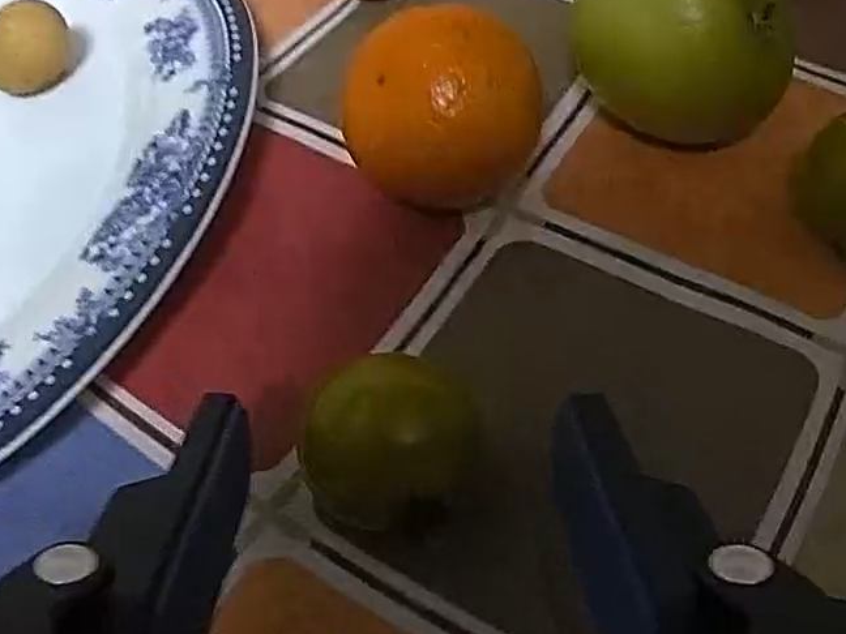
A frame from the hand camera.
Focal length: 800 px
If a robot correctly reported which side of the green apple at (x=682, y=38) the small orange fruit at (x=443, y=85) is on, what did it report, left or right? left
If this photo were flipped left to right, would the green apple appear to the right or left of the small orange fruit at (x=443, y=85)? left
